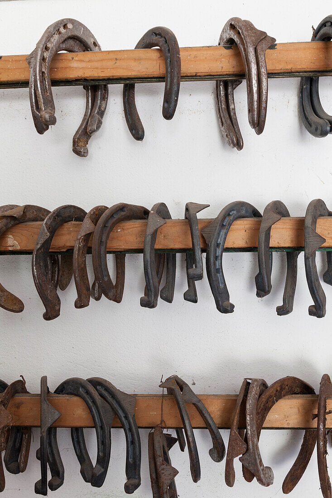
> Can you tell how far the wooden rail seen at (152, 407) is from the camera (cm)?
approx. 77.9 cm
